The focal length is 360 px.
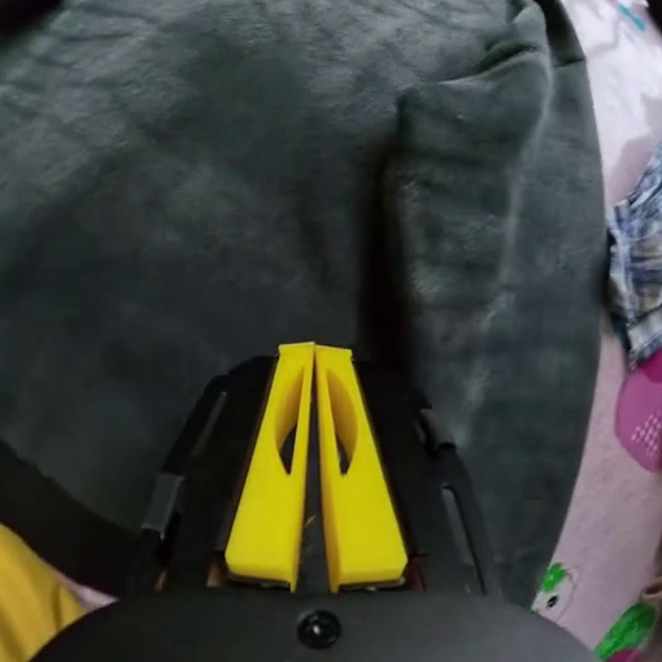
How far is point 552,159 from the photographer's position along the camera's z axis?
0.827 feet

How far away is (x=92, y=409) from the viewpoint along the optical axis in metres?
0.22

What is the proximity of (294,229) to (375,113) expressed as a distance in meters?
0.11

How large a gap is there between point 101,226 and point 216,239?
0.283ft

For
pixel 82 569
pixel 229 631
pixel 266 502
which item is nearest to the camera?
pixel 229 631

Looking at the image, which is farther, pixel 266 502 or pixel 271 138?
pixel 271 138

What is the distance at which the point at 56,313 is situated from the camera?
0.21 metres

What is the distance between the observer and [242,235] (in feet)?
0.76

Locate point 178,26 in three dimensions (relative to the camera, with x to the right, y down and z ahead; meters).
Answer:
(-0.119, -0.249, 0.219)

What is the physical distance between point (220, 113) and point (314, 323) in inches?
6.60

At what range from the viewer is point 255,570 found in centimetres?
5.5

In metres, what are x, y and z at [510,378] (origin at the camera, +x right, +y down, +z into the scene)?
(0.140, 0.035, 0.262)

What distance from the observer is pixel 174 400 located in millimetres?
224

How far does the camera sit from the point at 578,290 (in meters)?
0.27

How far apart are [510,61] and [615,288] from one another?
0.696 ft

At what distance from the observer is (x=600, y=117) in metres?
0.28

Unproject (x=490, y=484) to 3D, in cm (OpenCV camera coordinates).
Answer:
(13.0, 12.3, 26.3)

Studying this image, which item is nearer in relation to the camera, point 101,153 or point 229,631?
point 229,631

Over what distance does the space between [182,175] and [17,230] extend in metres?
0.14

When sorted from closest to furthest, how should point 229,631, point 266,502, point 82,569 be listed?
point 229,631 < point 266,502 < point 82,569

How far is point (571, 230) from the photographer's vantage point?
0.860ft

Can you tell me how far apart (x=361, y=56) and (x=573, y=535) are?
0.47m

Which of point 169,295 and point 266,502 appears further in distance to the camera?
point 169,295
